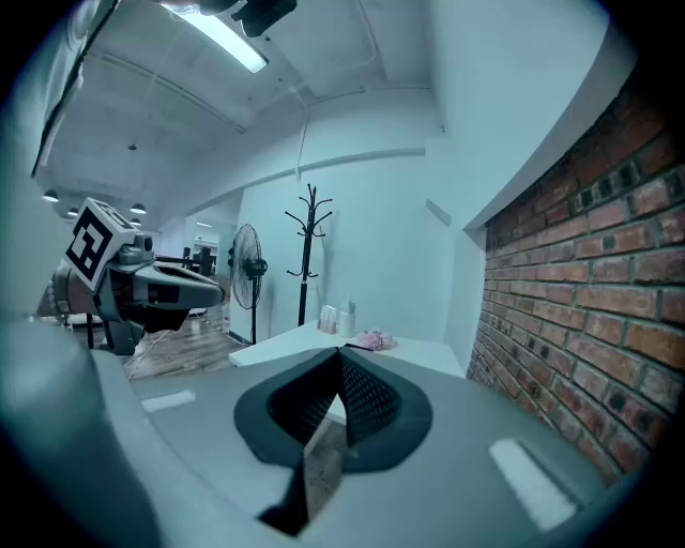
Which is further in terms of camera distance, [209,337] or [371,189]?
[209,337]

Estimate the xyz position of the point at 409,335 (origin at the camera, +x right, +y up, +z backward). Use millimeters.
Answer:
(487, -454, -1021)

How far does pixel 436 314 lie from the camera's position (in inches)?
37.71

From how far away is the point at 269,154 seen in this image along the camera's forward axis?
1.674 metres

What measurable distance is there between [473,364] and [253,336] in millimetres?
1754

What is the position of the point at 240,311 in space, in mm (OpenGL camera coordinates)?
(-1266, -542, -1860)

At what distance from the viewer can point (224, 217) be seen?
263.4 cm

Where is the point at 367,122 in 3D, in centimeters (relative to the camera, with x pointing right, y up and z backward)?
(26.0, 133.2, -115.0)

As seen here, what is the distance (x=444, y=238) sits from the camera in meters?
0.961

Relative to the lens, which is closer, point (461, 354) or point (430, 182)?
point (461, 354)

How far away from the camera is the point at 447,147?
2.695ft

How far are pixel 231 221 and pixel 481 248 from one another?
10.932ft

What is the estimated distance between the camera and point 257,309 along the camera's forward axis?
168.4 centimetres

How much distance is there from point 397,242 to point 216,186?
303.2 centimetres

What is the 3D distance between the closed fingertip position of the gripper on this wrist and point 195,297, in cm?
15.6

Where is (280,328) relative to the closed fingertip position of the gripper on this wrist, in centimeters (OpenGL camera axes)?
(-57.7, -53.4, -142.3)

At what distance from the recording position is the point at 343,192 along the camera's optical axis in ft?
4.226

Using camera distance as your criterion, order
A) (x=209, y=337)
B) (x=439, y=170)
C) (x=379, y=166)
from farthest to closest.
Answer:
(x=209, y=337) → (x=379, y=166) → (x=439, y=170)

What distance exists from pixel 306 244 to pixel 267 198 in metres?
1.020

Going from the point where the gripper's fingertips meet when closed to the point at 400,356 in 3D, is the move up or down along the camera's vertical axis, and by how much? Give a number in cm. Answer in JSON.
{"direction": "down", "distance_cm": 29.9}

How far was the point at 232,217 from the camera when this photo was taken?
8.162ft

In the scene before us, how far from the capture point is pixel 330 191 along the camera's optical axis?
134.2 centimetres

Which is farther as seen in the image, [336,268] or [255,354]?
[336,268]

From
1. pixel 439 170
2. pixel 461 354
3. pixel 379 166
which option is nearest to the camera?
pixel 461 354

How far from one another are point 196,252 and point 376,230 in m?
4.253

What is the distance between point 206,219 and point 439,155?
13.803ft

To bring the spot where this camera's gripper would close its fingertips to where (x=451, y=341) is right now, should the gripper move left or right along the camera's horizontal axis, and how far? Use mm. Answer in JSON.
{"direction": "right", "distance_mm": 671}
